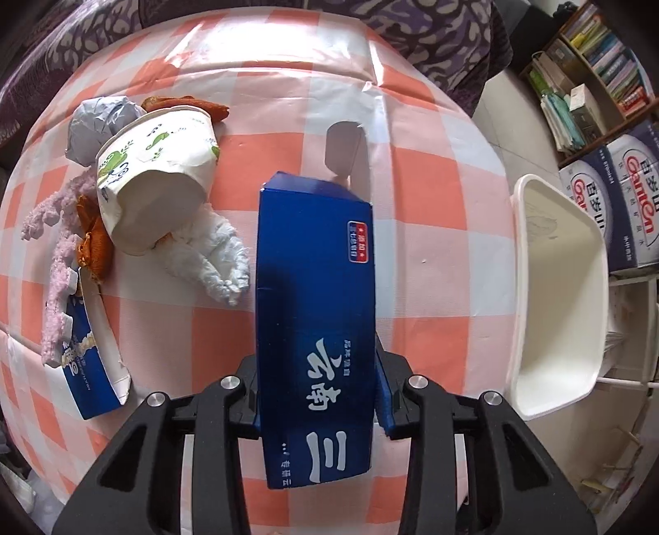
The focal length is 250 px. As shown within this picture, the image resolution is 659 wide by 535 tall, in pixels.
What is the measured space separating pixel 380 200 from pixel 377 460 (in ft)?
0.538

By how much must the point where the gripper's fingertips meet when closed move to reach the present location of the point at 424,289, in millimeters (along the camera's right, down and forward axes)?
(59, -25, 11)

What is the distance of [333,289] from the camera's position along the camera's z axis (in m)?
0.082

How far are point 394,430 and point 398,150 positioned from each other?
0.522 ft

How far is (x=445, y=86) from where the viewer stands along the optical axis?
26.6 cm

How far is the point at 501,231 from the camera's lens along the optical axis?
154 mm

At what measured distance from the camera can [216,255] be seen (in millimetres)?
106

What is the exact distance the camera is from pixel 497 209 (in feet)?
0.512

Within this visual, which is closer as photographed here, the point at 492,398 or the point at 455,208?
the point at 492,398

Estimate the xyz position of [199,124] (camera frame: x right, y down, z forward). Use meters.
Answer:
(-0.067, -0.079, 0.106)

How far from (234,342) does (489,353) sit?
6.46 inches

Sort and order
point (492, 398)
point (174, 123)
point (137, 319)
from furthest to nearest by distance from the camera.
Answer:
point (137, 319) > point (174, 123) > point (492, 398)

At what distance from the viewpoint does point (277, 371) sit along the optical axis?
0.073 m

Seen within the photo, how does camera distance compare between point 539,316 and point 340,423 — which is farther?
point 539,316

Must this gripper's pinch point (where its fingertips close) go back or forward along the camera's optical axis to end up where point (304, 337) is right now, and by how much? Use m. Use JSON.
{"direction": "back", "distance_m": 0.053}

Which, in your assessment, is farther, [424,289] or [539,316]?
[539,316]

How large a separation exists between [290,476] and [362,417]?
35 millimetres

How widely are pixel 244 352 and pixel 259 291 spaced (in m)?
0.070

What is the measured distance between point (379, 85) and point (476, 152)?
3.79 inches

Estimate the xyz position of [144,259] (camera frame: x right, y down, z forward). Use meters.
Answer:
(-0.111, -0.008, 0.128)

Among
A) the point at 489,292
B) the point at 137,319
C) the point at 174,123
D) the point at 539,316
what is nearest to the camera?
the point at 174,123

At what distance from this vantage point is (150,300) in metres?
0.125

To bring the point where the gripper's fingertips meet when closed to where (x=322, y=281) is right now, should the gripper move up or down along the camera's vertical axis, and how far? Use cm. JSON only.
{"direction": "up", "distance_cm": 3.2}

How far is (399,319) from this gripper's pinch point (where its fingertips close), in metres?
0.044

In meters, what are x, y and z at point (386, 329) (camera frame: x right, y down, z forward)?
(0.034, 0.032, 0.136)

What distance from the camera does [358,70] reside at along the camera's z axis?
0.527 feet

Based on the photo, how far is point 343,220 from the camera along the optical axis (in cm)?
8.6
